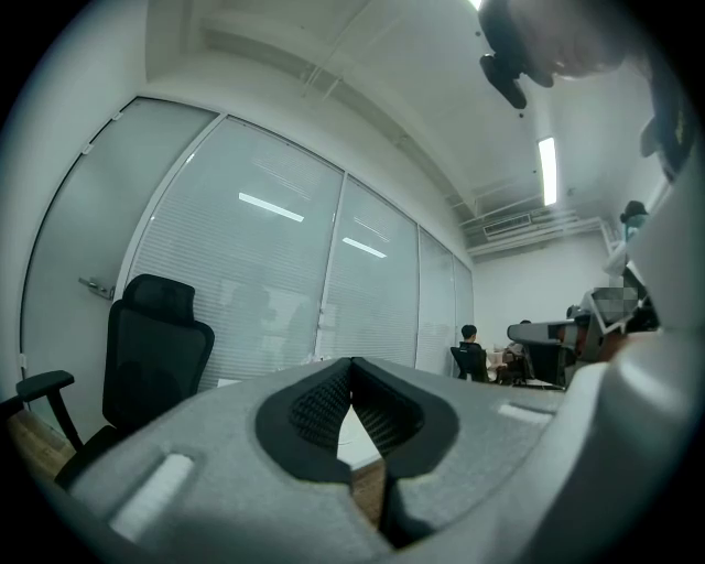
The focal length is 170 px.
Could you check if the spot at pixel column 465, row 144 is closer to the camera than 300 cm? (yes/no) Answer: yes
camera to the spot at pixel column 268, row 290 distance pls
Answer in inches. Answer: 33.3 in
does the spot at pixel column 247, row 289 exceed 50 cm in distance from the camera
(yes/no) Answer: yes
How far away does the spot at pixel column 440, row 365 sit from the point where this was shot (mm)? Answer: 1809 mm
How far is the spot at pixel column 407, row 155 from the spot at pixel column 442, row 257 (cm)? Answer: 165.1 cm
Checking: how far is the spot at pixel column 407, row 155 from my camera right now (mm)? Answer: 2153 mm
